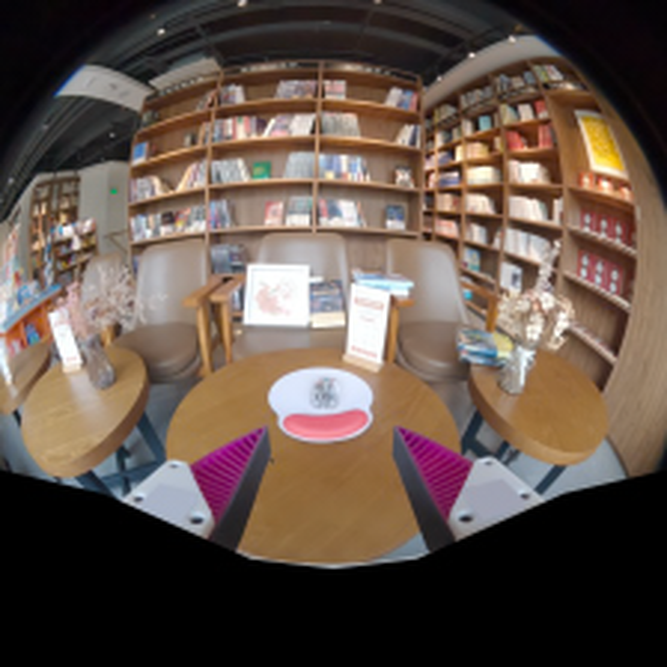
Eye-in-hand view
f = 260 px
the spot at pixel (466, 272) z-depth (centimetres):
316
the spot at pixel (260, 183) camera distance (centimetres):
177
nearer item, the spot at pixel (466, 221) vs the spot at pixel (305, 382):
spot at pixel (305, 382)
